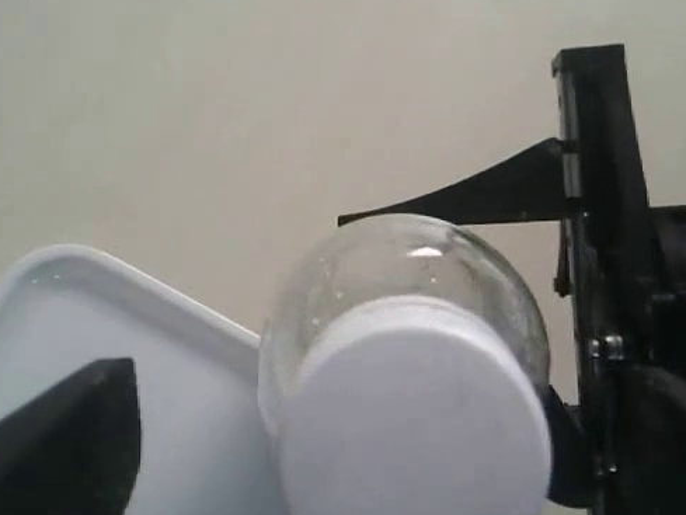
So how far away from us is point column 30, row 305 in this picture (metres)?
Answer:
~0.32m
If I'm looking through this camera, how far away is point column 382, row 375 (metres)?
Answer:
~0.10m
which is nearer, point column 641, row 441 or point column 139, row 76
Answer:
point column 641, row 441
